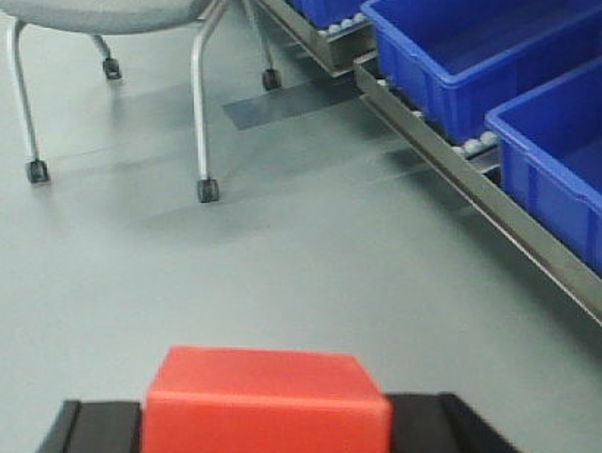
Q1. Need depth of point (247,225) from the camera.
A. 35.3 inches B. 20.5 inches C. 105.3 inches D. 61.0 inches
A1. D. 61.0 inches

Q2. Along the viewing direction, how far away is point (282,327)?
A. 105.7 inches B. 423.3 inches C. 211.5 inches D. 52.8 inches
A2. D. 52.8 inches

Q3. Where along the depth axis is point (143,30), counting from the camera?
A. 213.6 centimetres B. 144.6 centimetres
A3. B. 144.6 centimetres

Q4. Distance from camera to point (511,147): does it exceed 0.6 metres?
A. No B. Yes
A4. B. Yes

